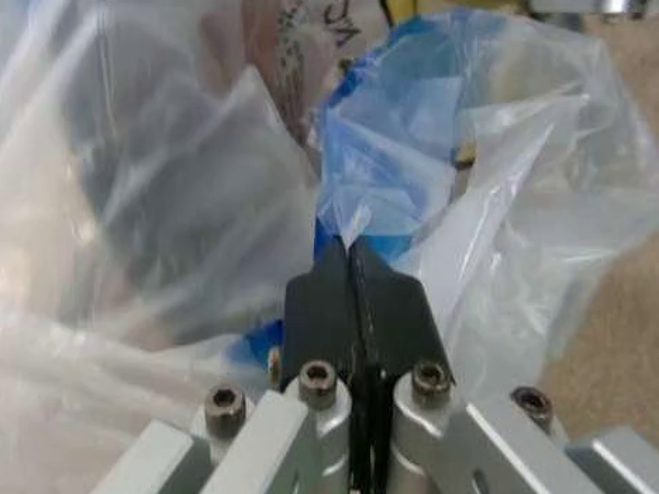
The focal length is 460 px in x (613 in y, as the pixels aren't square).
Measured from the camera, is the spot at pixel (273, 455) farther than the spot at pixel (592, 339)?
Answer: No.
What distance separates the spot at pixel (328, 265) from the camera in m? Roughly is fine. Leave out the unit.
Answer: 0.13
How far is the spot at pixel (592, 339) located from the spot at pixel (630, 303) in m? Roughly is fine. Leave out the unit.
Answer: 0.07
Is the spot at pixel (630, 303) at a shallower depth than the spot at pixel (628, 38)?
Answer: Yes.
